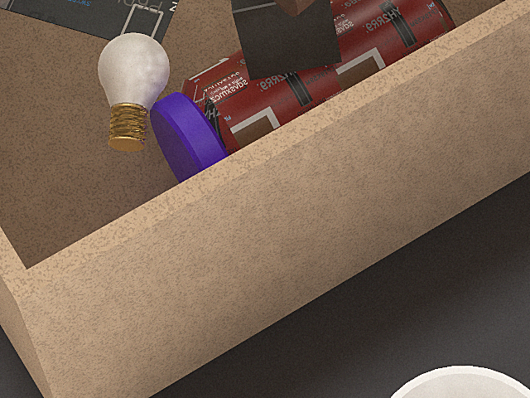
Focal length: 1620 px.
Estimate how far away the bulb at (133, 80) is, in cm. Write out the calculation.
Actual size ≈ 5.2 cm
Endpoints: (133, 33), (133, 151)
Size in the image = 151 − 33 = 118 px
Distance = focal length × actual size ÷ size in the image = 1620 × 5.2 ÷ 118 = 71.4 cm
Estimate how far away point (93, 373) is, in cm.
65.8
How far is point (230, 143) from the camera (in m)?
0.706
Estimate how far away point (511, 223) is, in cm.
75.7
